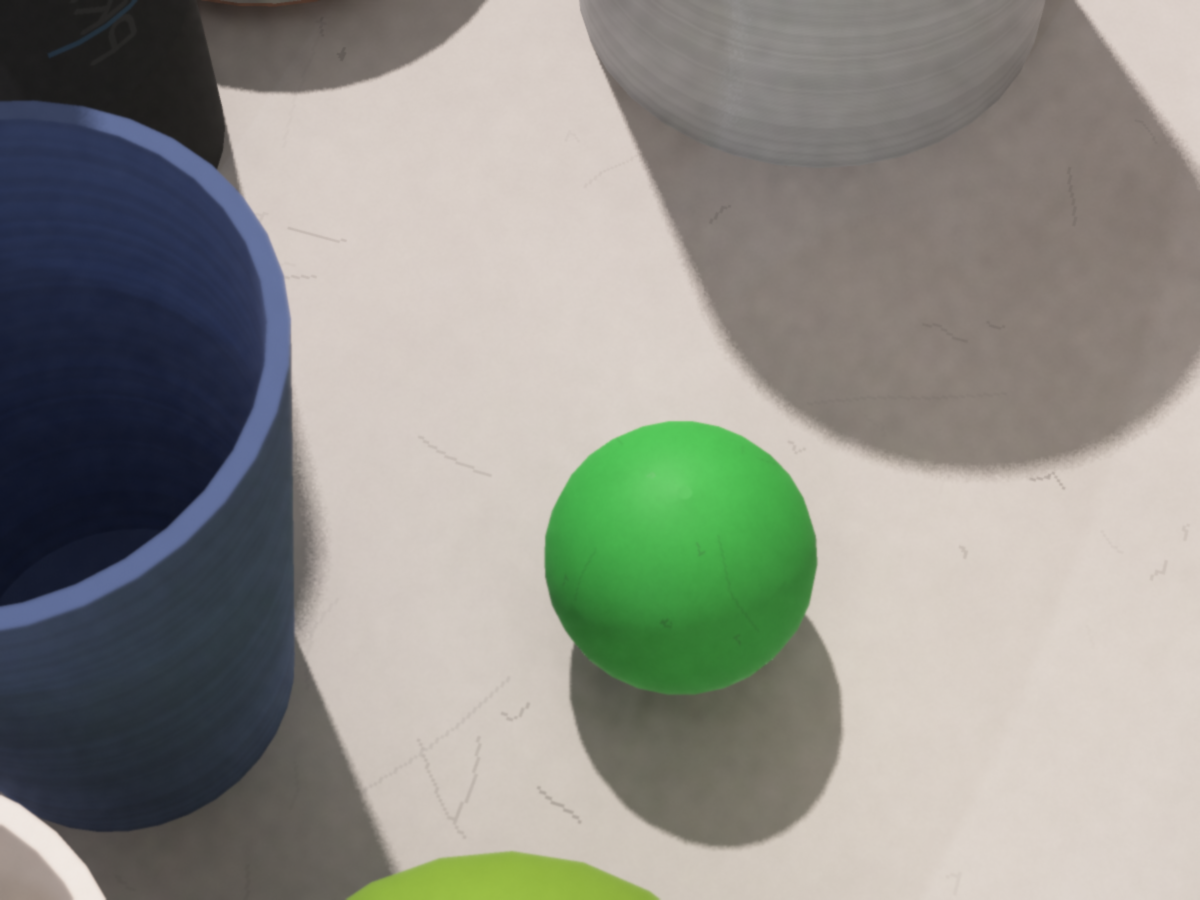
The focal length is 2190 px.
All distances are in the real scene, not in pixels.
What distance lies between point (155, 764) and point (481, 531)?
7.6 centimetres

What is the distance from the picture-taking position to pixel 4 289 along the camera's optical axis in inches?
12.36

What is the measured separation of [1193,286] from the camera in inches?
15.49

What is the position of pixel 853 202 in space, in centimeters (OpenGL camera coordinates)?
(4.7, 4.6, -40.3)

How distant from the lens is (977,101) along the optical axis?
40.6cm

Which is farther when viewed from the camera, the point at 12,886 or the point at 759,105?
the point at 759,105

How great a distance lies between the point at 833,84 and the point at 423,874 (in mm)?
170

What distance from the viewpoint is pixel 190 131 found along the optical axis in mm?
389

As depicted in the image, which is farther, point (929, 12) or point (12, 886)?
point (929, 12)

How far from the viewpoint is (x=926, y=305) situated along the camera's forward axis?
0.392m

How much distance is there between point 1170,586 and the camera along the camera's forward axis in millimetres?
364

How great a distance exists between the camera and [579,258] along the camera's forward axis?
15.62 inches

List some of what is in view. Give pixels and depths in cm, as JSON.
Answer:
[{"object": "ball", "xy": [680, 557], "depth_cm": 32.2}]

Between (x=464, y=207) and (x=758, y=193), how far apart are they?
2.14 inches

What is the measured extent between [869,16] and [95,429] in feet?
0.478

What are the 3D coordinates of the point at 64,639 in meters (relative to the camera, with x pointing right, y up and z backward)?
(-0.064, -0.023, -0.260)

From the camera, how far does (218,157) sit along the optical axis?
40.6cm

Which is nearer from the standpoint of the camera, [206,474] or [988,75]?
[206,474]
